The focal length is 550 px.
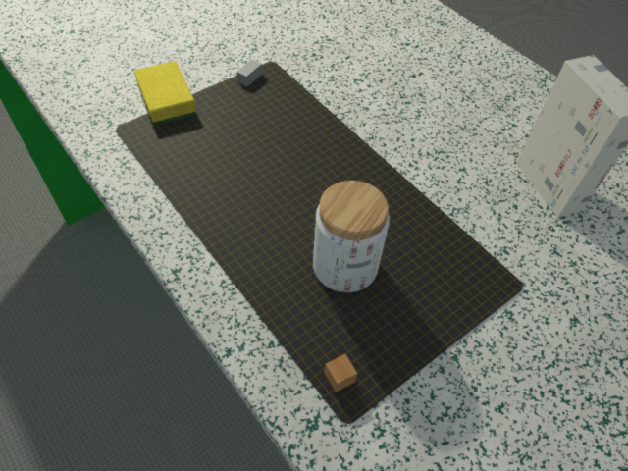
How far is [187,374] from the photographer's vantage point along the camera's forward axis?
1.407 m

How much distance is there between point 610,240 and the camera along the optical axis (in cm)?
71.0

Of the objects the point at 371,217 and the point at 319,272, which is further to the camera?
the point at 319,272

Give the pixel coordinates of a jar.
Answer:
(349, 235)

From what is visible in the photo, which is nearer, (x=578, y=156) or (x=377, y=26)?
(x=578, y=156)

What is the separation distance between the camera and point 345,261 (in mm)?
590

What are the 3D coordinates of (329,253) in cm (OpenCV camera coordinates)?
(1.6, 1.9, 59.1)

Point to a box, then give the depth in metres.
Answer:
[577, 135], 0.657 metres

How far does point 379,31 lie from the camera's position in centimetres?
96.2

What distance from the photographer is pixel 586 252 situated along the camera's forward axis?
0.697 meters

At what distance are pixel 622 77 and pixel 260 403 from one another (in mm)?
2221

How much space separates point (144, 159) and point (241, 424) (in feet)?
2.647

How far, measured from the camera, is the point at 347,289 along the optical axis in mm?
636

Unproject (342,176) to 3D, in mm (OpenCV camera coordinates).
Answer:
(40, -81, 756)

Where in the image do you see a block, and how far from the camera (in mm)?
(340,373), 563 mm

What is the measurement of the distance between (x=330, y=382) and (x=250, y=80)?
496 mm

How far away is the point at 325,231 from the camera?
57.5cm

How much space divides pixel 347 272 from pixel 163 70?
0.450 meters

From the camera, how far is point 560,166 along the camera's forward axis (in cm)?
69.8

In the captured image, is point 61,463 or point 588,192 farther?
point 61,463
